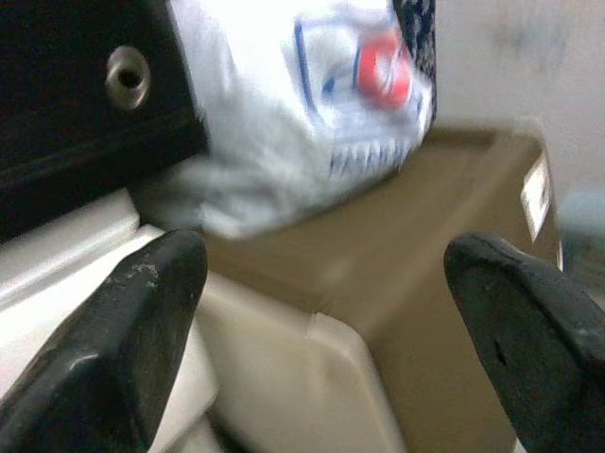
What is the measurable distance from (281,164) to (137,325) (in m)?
0.263

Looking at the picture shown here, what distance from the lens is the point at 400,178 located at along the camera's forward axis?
1.341ft

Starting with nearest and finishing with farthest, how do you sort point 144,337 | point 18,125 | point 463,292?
point 144,337
point 463,292
point 18,125

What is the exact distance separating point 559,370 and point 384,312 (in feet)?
0.492

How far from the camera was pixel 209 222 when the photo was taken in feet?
1.118

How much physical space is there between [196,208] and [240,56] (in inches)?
5.14

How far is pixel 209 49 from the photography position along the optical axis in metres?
0.305

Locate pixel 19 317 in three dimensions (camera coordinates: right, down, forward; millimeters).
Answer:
(-161, 51, 217)

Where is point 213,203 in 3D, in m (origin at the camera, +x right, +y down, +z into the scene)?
(-0.079, -0.021, 0.332)

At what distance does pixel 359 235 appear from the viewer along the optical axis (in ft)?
1.006

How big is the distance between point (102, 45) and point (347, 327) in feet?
0.672

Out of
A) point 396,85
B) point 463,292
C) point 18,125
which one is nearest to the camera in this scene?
point 463,292

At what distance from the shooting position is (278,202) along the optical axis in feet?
1.077

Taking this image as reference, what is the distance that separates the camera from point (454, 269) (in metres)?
0.095

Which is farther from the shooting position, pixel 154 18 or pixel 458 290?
pixel 154 18

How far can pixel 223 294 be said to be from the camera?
0.878ft

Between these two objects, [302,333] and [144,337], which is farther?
[302,333]

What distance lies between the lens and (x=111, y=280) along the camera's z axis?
68 mm

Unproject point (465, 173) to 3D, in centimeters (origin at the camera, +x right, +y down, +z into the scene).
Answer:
(16.2, -5.5, 38.9)

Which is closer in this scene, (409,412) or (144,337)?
(144,337)

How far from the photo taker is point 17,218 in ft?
0.664

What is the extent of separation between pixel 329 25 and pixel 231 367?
294 millimetres

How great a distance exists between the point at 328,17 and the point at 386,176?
15.8 cm
